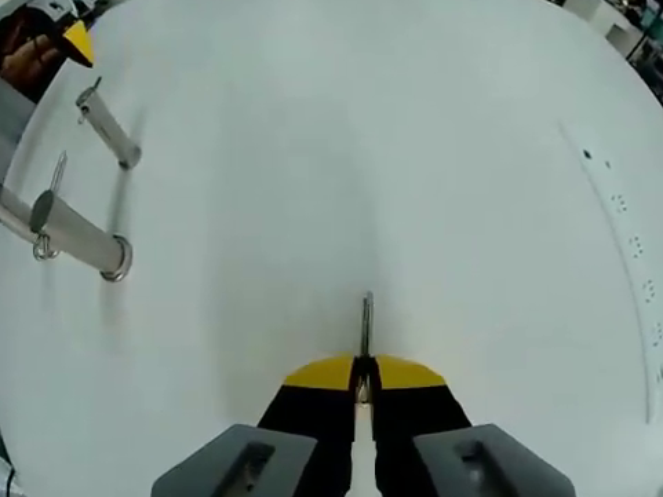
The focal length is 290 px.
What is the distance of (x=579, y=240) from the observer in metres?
0.147

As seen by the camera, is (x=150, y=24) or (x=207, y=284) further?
(x=150, y=24)

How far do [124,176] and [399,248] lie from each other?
0.176 metres

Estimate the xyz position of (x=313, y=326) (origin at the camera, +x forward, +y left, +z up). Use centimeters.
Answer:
(12.9, 0.8, -3.6)

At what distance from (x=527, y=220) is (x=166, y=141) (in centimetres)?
23.8

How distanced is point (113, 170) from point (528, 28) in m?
0.521

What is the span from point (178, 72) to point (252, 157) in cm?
12.9

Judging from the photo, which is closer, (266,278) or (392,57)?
(266,278)

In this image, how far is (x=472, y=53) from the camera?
0.209 metres

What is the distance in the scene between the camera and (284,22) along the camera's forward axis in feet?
0.695

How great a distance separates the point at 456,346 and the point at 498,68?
0.251m

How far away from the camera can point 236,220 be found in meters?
0.145

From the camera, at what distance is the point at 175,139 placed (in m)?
0.162

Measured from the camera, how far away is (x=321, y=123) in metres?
0.168

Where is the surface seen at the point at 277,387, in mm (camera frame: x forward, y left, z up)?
(119, 25, -63)

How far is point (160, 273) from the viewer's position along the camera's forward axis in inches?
5.27

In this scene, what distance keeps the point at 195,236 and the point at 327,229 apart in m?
0.070

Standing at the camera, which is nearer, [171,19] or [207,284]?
[207,284]

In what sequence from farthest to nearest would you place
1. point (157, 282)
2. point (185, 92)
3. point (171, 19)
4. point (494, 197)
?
point (171, 19), point (185, 92), point (494, 197), point (157, 282)

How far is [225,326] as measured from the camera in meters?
0.127

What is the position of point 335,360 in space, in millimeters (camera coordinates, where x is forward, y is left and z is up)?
(109, -1, -44)

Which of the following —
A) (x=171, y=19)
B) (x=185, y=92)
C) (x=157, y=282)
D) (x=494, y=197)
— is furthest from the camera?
(x=171, y=19)

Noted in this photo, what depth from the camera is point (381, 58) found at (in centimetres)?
19.4
